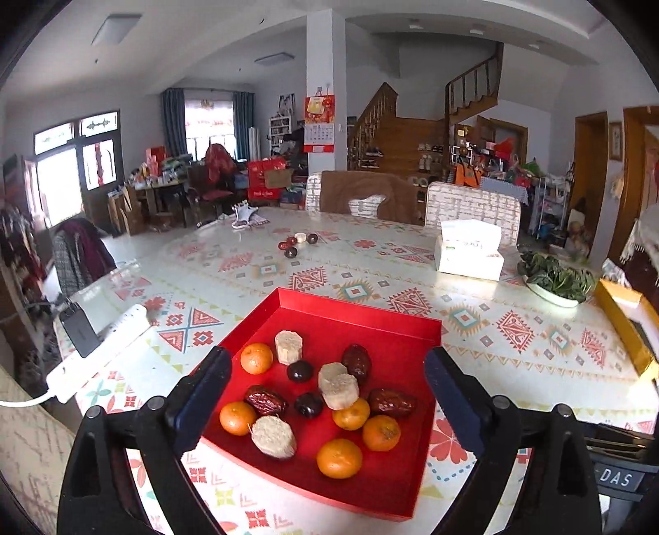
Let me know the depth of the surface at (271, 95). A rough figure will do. around 543cm
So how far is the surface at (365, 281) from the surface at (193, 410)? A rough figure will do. around 40cm
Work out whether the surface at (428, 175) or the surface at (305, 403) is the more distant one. the surface at (428, 175)
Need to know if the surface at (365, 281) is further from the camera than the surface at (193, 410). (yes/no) yes
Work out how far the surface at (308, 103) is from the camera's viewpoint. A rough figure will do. around 228cm
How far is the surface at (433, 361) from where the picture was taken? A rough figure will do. around 9cm
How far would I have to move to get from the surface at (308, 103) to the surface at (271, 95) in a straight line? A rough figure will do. around 456cm
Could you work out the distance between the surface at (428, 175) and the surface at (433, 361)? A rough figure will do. around 361cm
